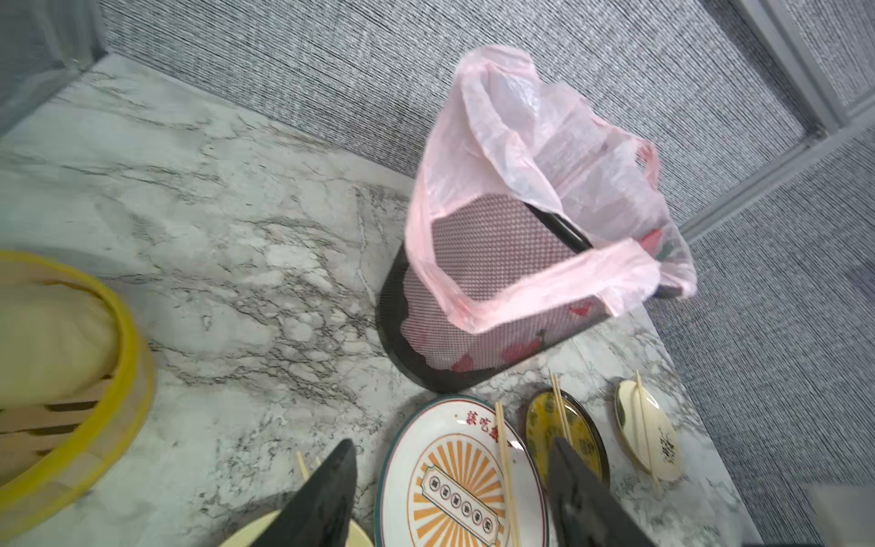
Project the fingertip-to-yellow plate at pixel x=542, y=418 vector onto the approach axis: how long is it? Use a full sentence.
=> In the pointing direction, the distance still to close between the jaws and the yellow plate at pixel x=542, y=418 is 234 millimeters.
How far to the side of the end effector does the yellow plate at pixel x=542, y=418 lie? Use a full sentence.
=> The left-right offset of the yellow plate at pixel x=542, y=418 with respect to the end effector is 131 millimeters to the right.
